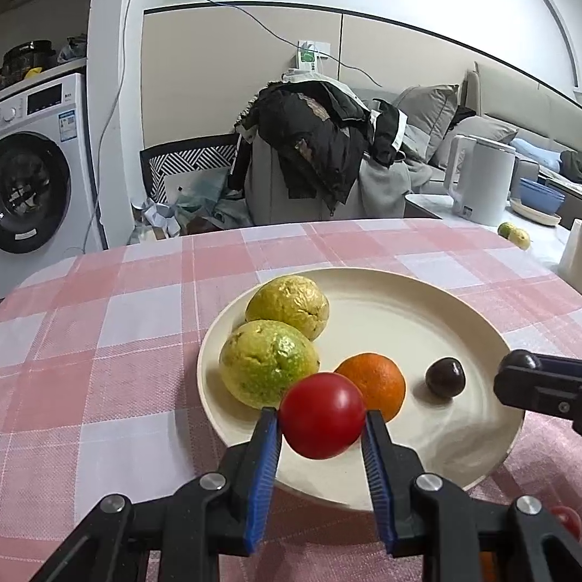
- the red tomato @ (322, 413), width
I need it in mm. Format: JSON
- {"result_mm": 30}
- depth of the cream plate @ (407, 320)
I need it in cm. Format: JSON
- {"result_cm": 26}
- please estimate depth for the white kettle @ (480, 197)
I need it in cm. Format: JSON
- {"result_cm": 73}
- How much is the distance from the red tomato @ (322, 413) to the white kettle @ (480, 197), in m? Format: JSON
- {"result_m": 0.83}
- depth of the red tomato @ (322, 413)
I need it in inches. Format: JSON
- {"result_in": 4}
